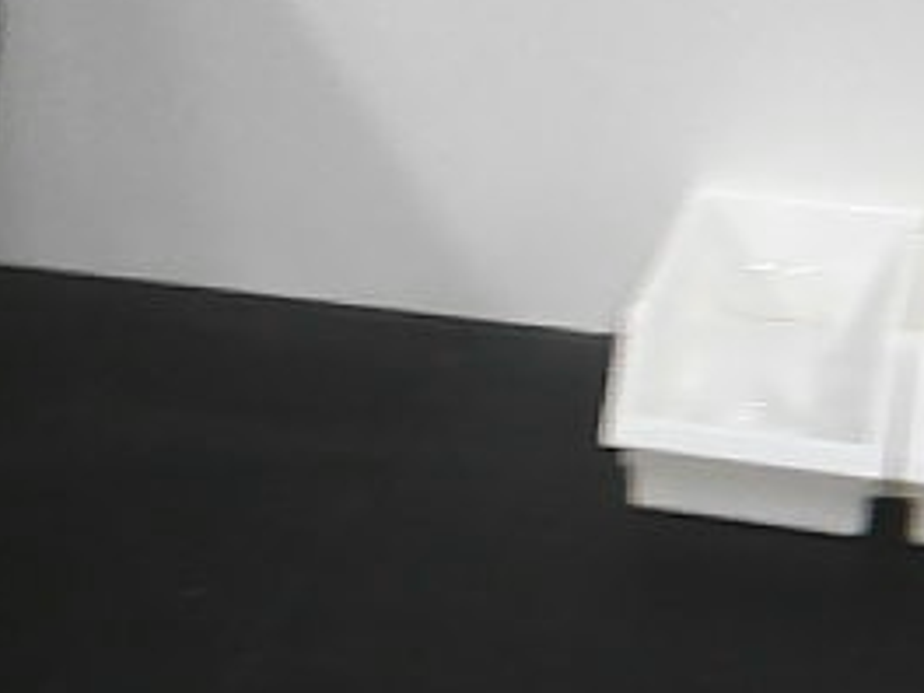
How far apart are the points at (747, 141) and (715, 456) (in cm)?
25.3
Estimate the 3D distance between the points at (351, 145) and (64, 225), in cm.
24.7
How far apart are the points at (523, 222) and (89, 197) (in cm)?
33.0
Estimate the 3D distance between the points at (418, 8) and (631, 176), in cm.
17.8
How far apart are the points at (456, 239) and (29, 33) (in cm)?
33.9
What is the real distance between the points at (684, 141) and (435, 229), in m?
0.191
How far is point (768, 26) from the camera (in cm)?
107.2
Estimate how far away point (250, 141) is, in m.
1.201
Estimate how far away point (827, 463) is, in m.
0.925
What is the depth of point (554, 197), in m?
1.162
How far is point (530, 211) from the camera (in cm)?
117.1
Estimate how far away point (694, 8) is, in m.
1.081
